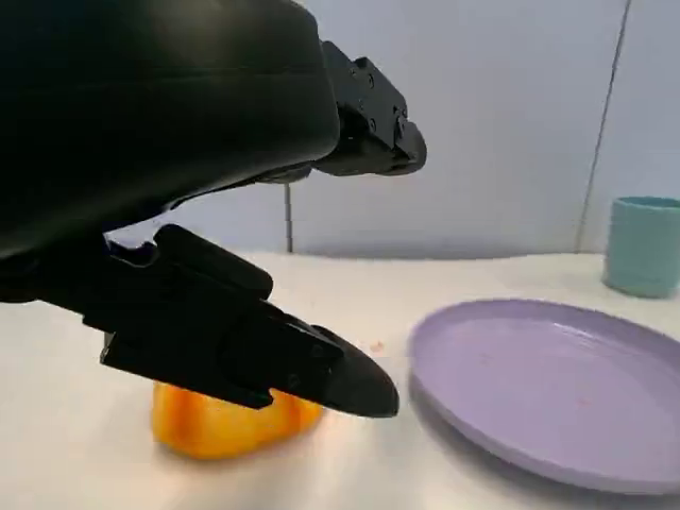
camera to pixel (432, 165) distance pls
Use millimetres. 516 mm.
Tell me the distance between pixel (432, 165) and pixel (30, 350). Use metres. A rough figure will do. 0.45 m.
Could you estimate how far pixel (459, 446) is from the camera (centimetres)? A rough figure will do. 24 cm.
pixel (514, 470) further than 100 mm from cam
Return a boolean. True
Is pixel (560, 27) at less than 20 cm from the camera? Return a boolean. False
